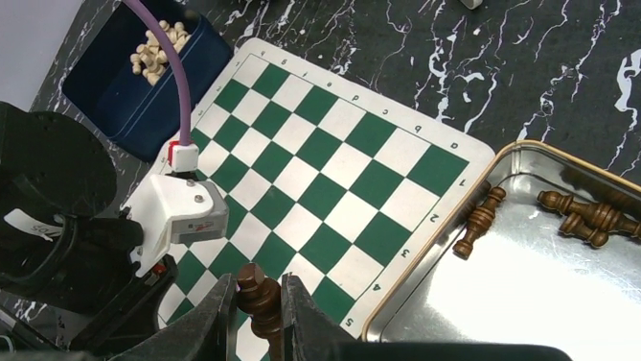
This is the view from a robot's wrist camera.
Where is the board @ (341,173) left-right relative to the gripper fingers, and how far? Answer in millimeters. 67 mm to the right.
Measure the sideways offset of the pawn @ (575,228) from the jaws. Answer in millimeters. 209 mm to the right.
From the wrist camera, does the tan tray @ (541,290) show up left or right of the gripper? Right.
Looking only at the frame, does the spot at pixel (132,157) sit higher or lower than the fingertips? Higher.
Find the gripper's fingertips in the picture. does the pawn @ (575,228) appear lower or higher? Higher.
